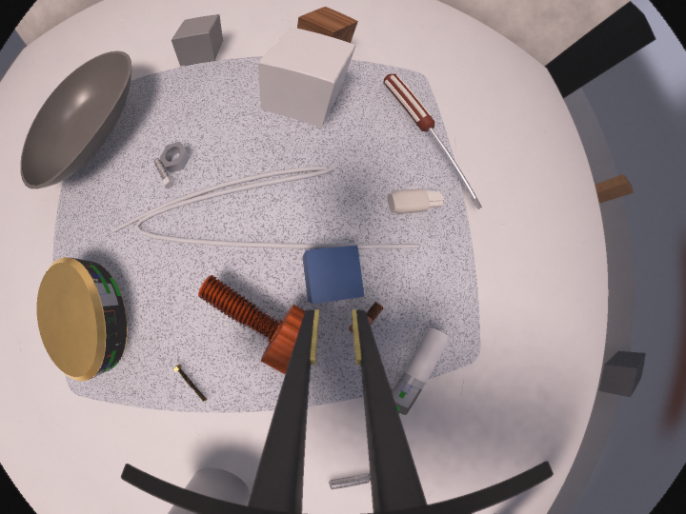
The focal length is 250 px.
> Camera distance of the bolt near [256, 321]? Roughly is fine.
13 cm.
> depth of the point at [263, 70]
Roughly is fine.
12 cm.
> Estimate the distance between the camera and the battery near [419, 369]. Roughly is fine.
15 cm.
> I want the one farther from the camera, the plug near [413, 201] or the block near [332, 274].
The plug.
> Camera-to-nut near [171, 153] range? Roughly is fine.
14 cm.
> which is nearer, the point at [390, 133] or the point at [287, 283]
The point at [287, 283].
> In the actual world, the nut near [171, 153] is how far from the bolt near [256, 321]? Roughly is fine.
14 cm.
